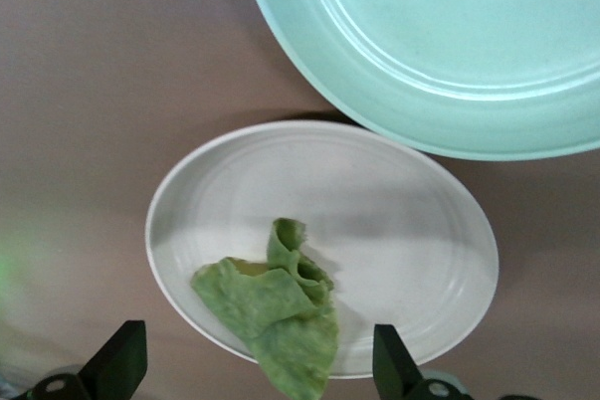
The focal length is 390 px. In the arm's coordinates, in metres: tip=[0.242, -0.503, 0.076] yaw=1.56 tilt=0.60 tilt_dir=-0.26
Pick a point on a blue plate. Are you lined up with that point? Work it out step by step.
Blue plate: pixel (464, 57)
Where the gripper would land if lowered vertically: (288, 221)
Gap right in the picture ≈ 0.072 m
Gap up in the picture ≈ 0.099 m
Picture right, in the arm's axes = (cos(yaw), sin(yaw)) = (cos(1.56), sin(1.56)) = (0.011, 1.000)
Picture up, in the arm's axes = (-sin(yaw), cos(yaw)) = (-1.000, 0.011)
Move = gap right × picture right + gap up × picture up = 0.072 × (0.011, 1.000) + 0.099 × (-1.000, 0.011) = (-0.098, 0.073) m
New position = tip + move = (0.242, -0.503) + (-0.098, 0.073) = (0.144, -0.430) m
Length of the move = √((-0.098)² + 0.073²) = 0.122 m
Lined up (within 0.02 m)? 0.122 ≥ 0.02, so no
